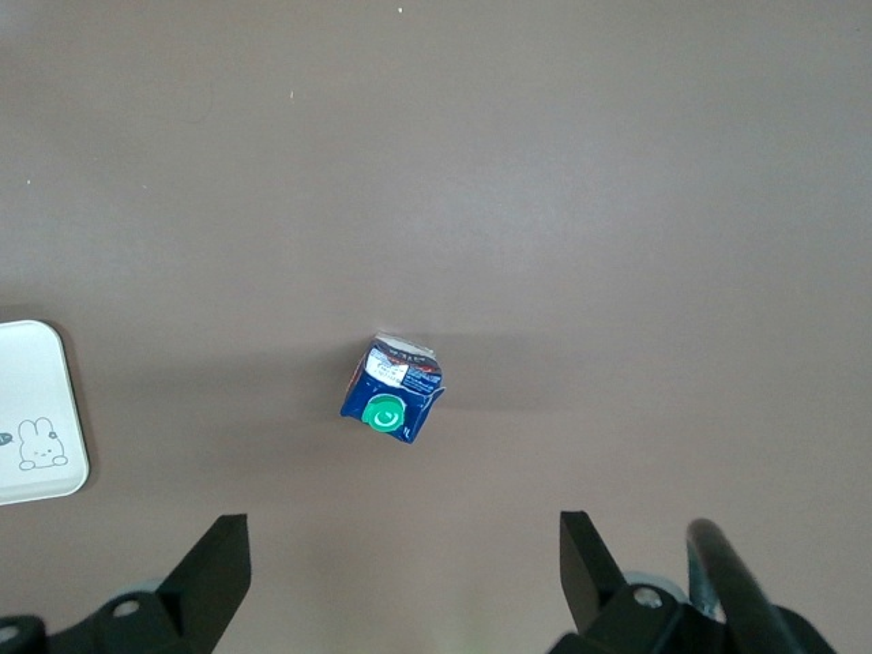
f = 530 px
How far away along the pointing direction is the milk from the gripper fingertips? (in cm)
~27.8 centimetres
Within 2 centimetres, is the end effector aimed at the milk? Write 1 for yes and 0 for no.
0
